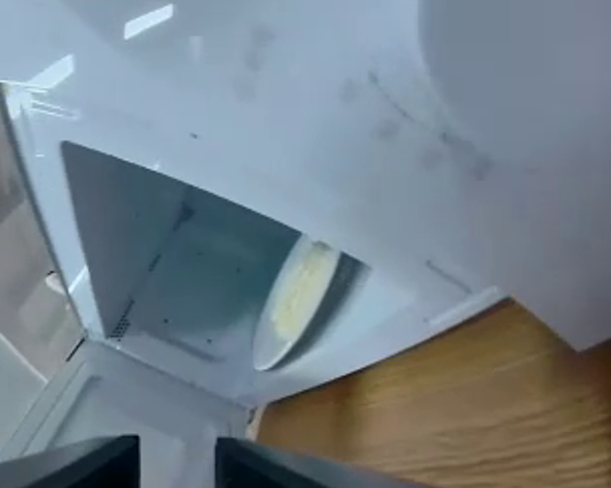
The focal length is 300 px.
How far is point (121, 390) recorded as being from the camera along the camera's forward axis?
268 mm

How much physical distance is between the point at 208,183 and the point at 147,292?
0.997 feet

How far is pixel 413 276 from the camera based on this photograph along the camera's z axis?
13.3 centimetres

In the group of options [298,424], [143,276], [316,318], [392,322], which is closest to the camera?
[392,322]

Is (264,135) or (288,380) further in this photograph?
(288,380)

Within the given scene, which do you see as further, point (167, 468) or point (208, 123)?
point (167, 468)

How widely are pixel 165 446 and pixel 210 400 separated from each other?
0.251ft

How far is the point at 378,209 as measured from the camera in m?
0.11

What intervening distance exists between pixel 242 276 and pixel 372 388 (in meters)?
0.29

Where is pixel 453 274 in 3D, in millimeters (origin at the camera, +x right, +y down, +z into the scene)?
(58, 10, 125)

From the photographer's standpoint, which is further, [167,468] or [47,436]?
[167,468]

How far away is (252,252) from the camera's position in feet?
1.59

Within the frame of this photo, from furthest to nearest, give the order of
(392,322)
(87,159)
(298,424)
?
(298,424) → (392,322) → (87,159)

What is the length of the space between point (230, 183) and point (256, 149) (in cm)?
1.9

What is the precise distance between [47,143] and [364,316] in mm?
191

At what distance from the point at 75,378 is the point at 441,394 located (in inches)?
13.28

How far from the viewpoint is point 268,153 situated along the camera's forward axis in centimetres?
10.2

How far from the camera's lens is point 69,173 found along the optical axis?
121mm

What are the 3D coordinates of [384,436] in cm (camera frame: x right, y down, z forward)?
(5.5, 11.1, 17.1)

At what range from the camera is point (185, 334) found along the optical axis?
0.35 metres

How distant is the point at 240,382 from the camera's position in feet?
1.10

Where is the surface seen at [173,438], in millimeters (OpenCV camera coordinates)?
(-128, 213, 266)

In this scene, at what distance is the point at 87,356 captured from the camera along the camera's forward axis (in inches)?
10.53
